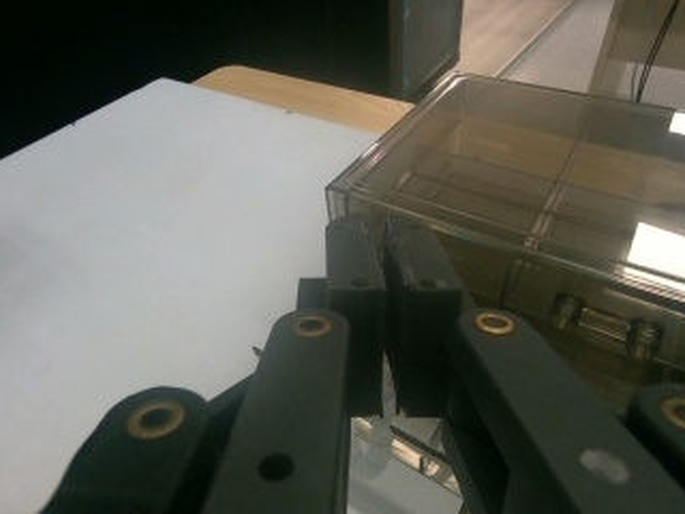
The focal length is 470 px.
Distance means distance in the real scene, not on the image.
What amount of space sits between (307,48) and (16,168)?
1256 millimetres

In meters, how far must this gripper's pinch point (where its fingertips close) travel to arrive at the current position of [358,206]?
0.09

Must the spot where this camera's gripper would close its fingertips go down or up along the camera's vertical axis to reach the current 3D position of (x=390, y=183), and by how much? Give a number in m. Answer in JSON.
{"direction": "up", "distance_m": 0.042}

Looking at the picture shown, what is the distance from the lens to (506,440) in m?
0.06

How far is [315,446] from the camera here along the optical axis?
51mm

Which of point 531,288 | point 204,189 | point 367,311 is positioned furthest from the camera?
point 204,189

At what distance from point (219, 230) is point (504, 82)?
21.8 centimetres

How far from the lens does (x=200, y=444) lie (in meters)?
0.06

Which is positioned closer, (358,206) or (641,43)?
(358,206)

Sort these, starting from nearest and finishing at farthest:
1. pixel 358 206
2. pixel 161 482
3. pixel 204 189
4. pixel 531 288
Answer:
pixel 161 482
pixel 531 288
pixel 358 206
pixel 204 189

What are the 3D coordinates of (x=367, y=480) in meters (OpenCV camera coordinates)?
(0.011, 0.102, 0.212)

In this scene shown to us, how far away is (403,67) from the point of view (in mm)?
1637

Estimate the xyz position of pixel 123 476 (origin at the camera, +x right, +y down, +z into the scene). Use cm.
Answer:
(-2.3, 2.3, 4.9)

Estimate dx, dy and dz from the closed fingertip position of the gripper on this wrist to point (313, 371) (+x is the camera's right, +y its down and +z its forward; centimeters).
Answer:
(-1.3, 0.9, -4.9)

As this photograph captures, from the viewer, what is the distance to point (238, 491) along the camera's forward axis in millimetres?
46

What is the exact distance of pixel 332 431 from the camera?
0.05 metres

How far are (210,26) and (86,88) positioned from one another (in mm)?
400

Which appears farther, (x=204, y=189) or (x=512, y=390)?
(x=204, y=189)

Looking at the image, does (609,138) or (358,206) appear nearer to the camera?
(358,206)

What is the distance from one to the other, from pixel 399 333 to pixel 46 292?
31.6 centimetres

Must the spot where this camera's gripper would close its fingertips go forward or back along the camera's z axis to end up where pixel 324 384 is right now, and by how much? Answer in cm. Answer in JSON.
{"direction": "back", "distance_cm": 5.1}

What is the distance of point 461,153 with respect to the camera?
0.915ft

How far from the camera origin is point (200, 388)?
0.25 meters

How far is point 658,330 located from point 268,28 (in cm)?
145.8

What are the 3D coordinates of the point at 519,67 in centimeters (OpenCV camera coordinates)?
(80.2, -86.0, 210.3)

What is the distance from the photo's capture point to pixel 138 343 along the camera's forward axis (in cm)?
27.8

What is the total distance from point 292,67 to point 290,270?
1377 millimetres
